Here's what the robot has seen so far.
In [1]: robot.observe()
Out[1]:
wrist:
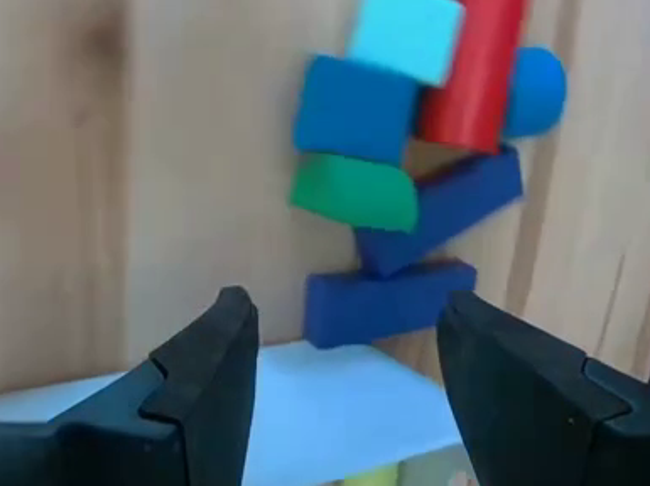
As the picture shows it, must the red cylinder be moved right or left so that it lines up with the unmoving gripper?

Left.

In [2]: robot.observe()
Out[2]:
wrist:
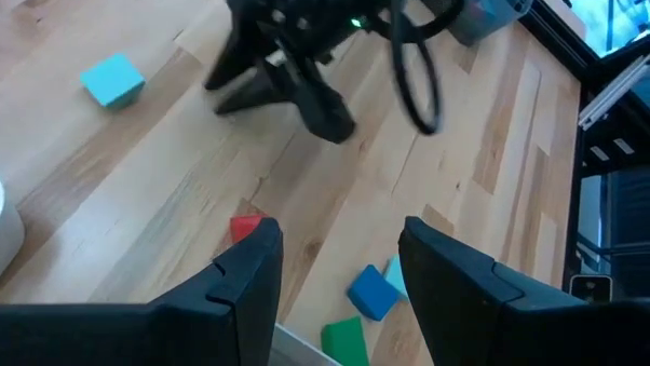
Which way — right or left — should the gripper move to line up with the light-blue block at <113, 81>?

Left.

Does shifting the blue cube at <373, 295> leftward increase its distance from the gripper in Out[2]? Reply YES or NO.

NO.

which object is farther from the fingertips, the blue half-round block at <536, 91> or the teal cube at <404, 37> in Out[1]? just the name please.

The blue half-round block.

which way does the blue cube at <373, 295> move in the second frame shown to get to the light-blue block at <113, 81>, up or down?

Up.

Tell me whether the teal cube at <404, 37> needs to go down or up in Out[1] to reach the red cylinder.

Down.

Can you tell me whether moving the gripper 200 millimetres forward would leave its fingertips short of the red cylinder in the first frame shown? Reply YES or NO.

NO.

